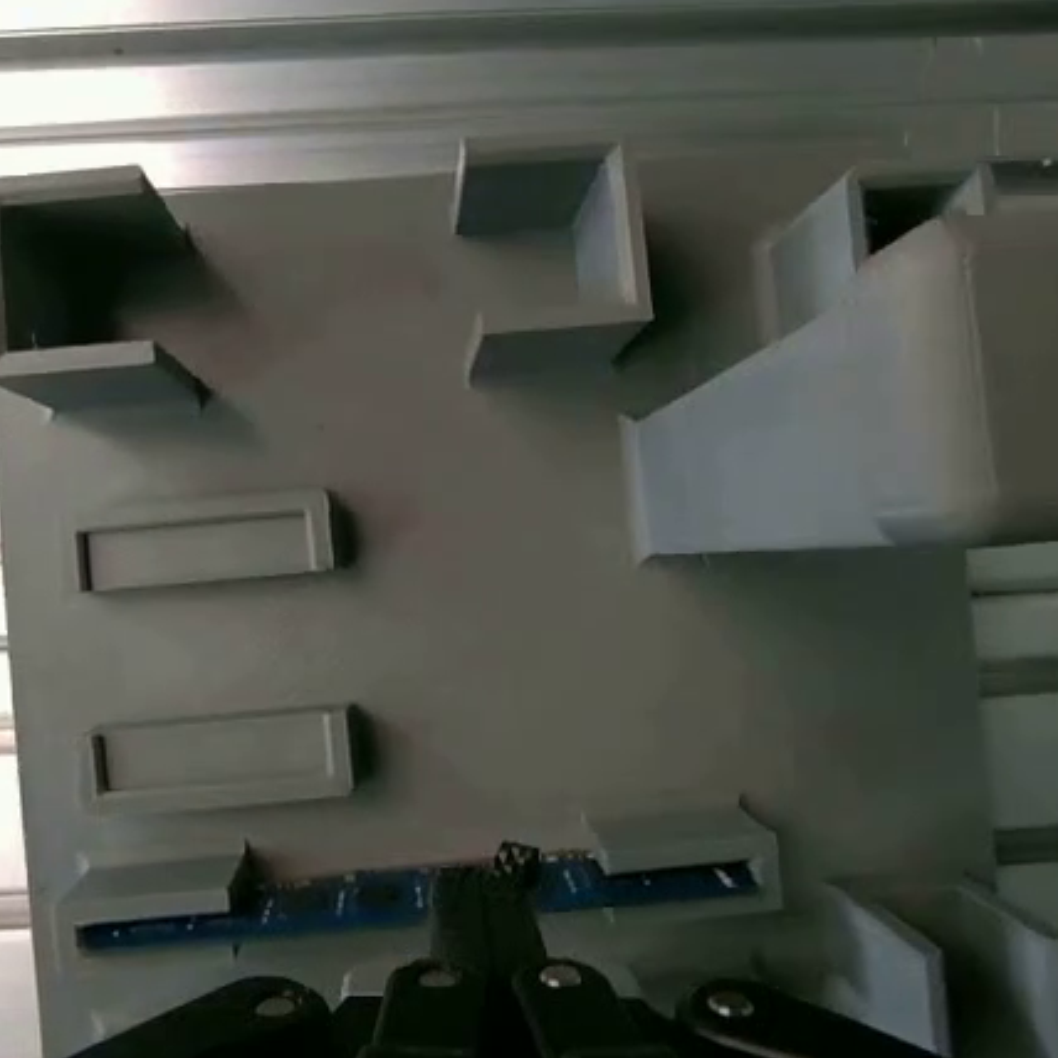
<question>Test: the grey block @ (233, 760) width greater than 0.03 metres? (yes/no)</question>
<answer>no</answer>
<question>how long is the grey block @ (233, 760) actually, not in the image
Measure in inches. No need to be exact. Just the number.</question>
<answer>2</answer>
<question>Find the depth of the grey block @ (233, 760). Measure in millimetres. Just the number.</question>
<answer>207</answer>
